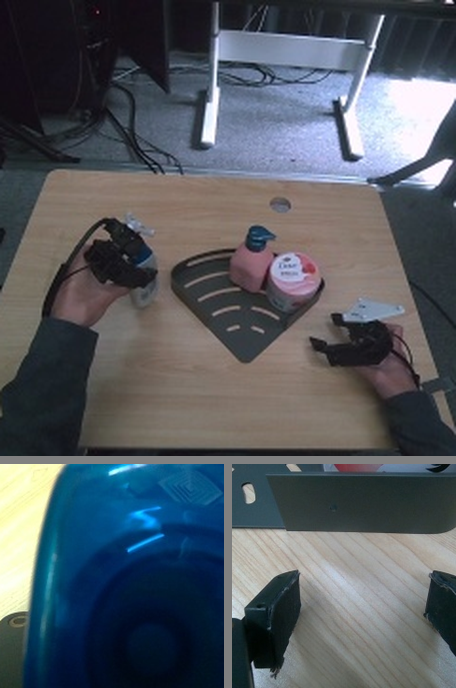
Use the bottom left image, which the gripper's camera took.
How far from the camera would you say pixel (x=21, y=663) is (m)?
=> around 0.061 metres
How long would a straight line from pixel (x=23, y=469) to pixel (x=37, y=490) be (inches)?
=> around 1.2 inches
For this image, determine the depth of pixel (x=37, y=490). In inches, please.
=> around 9.6 inches
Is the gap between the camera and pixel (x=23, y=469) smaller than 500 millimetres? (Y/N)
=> Y
